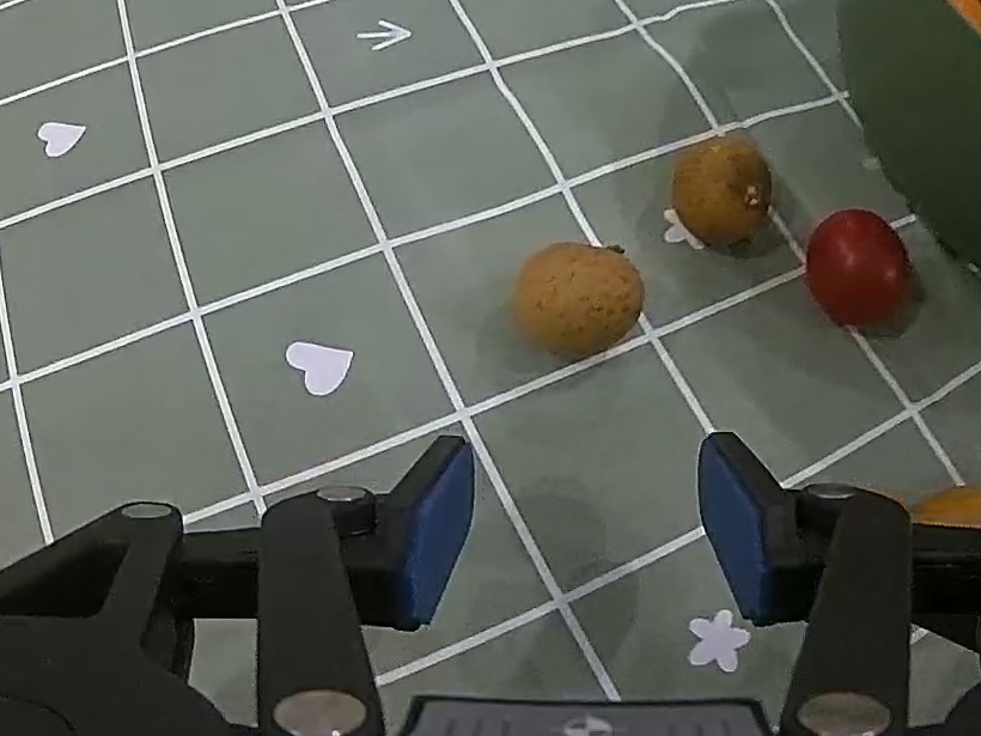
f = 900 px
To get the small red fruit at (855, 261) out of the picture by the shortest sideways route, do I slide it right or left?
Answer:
right
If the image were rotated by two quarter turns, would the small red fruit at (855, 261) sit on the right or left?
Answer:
left
